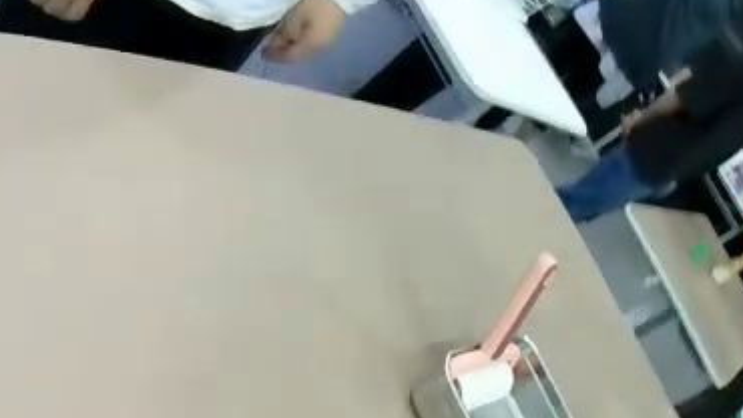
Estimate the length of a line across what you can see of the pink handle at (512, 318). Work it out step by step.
Real size ≈ 10.8 cm
Edge pixels: (488, 356), (551, 258)
Apparent size = √((551 - 488)² + (356 - 258)²) = 117 px
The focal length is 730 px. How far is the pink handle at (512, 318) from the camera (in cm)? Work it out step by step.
Depth = focal length × real size / apparent size = 730 × 10.8 / 117 = 67.4 cm
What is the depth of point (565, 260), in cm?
112.0
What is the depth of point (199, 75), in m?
0.649
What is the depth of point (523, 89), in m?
1.465
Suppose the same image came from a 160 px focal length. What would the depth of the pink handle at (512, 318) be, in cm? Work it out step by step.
Depth = focal length × real size / apparent size = 160 × 10.8 / 117 = 14.8 cm
